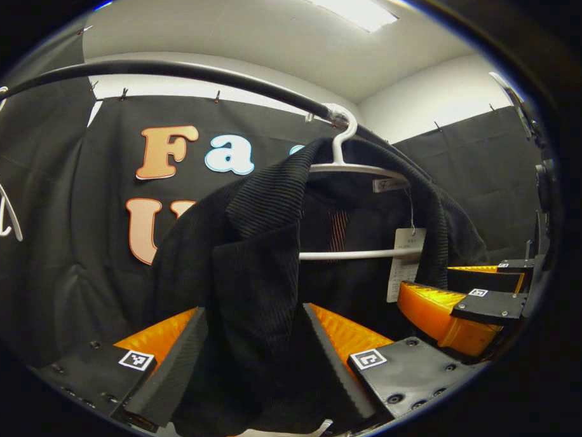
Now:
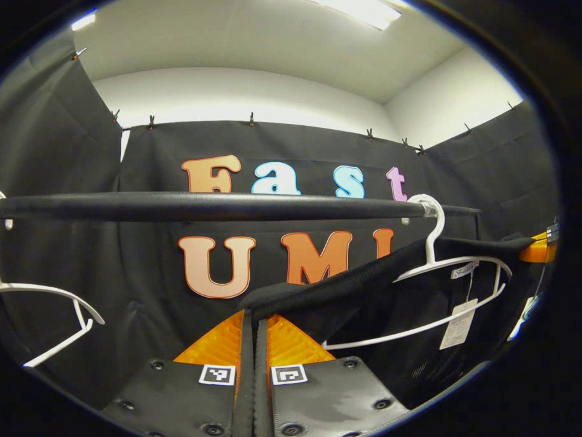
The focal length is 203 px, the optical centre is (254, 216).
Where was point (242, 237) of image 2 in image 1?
[188, 201]
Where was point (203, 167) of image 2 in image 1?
[161, 134]
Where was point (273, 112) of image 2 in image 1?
[241, 94]
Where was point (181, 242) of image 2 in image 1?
[129, 203]
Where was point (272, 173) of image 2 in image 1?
[228, 144]
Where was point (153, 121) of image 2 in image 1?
[125, 93]
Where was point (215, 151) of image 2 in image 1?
[177, 121]
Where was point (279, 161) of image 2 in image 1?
[236, 134]
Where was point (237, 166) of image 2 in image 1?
[194, 136]
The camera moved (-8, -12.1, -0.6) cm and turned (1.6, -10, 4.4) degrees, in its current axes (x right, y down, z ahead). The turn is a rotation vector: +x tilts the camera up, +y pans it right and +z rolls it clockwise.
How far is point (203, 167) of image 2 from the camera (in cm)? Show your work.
Same point in image 1: (161, 134)
Lens distortion: too large to triangulate
Depth ≈ 89.0 cm
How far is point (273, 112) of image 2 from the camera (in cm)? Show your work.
Same point in image 1: (241, 94)
Lens distortion: too large to triangulate
Depth ≈ 164.2 cm
